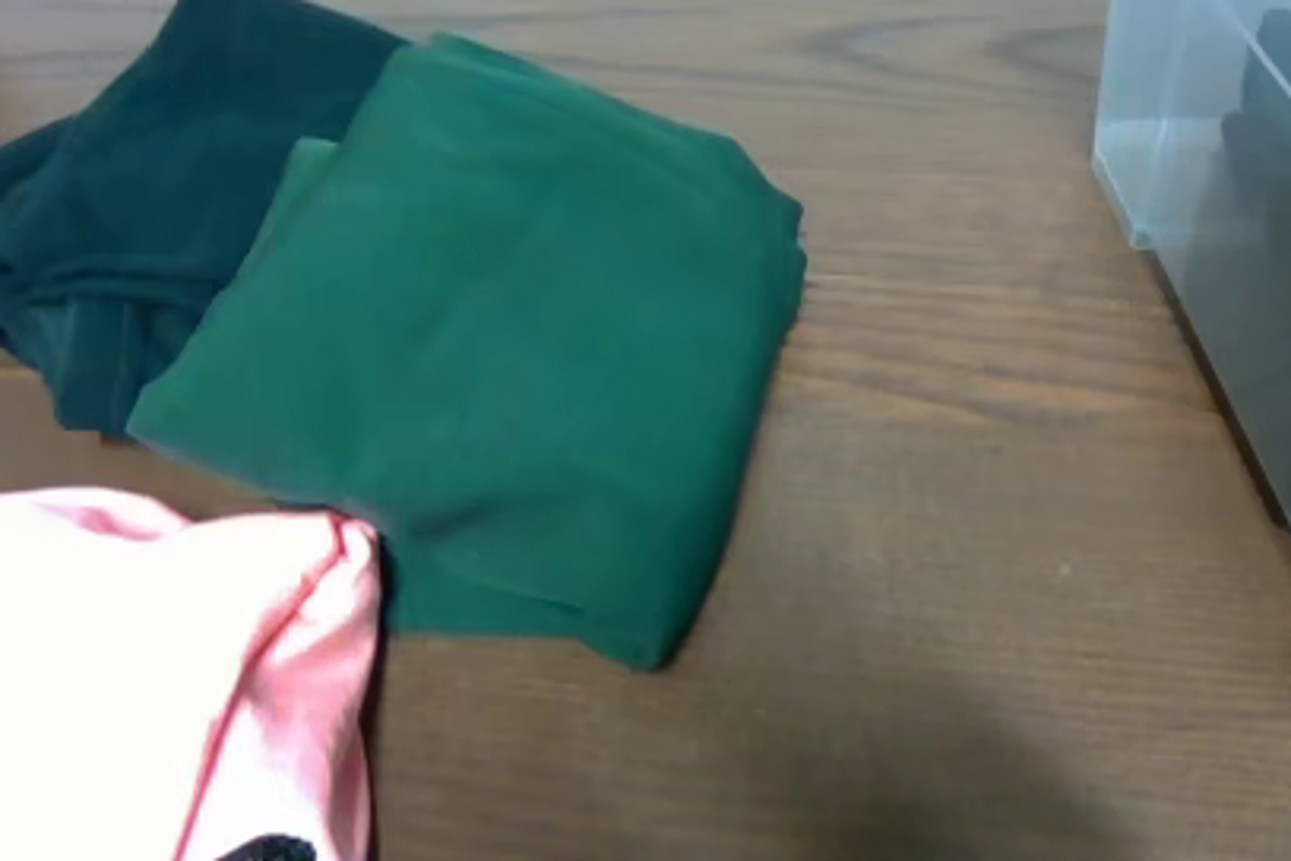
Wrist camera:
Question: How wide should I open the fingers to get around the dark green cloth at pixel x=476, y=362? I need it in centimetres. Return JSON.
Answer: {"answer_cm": 12.5}

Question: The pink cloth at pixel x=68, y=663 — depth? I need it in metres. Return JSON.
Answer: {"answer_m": 0.201}

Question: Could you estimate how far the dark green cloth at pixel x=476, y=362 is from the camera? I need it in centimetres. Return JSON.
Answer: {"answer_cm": 23.8}

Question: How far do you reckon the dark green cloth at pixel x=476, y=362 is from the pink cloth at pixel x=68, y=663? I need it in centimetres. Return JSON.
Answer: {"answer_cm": 10.2}

